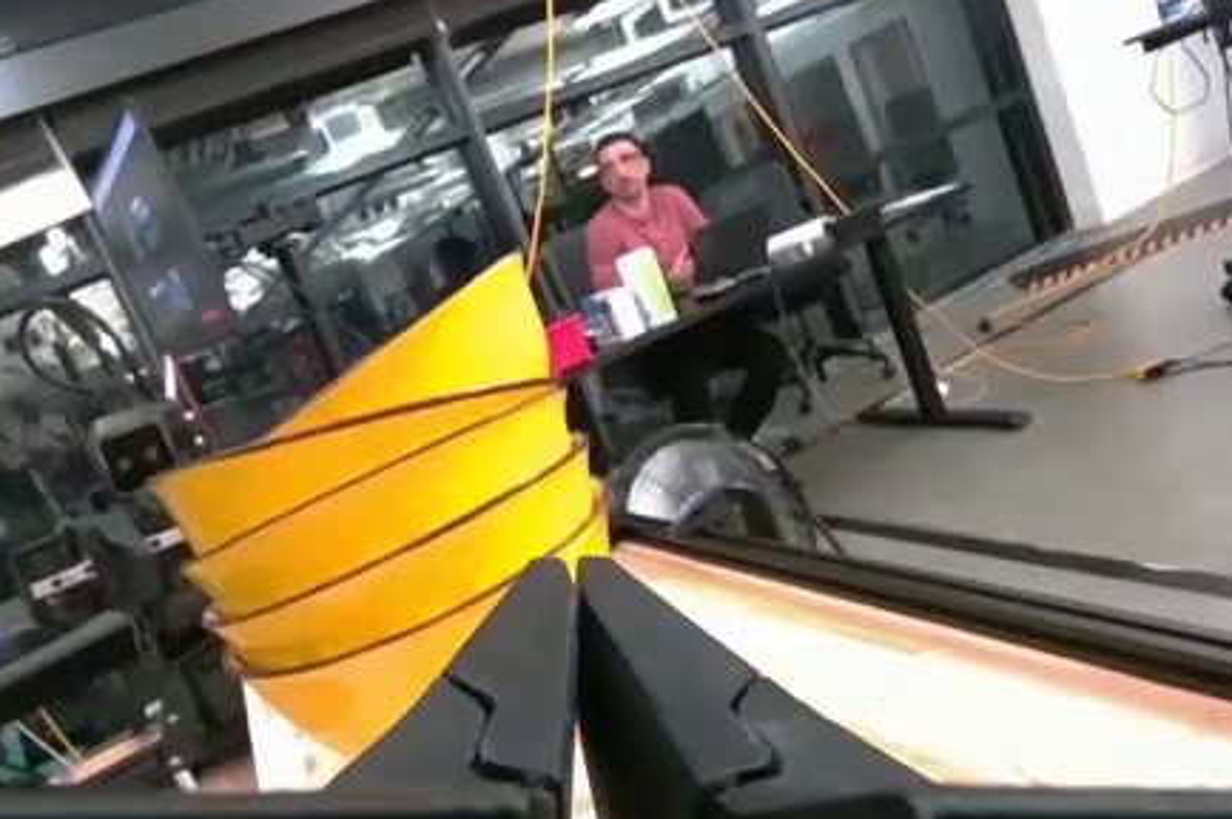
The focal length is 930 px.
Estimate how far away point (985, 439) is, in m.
2.97
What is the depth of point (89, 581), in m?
0.58
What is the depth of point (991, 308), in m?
4.20
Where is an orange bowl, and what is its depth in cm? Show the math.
Pixel: (459, 561)
Opposite edges: (240, 658), (592, 484)
Size in pixels = sqrt((592 - 240)^2 + (658 - 484)^2) = 393 px
Real size: about 10.2 cm
Depth = focal length * real size / size in pixels = 930 * 10.2 / 393 = 24.1 cm
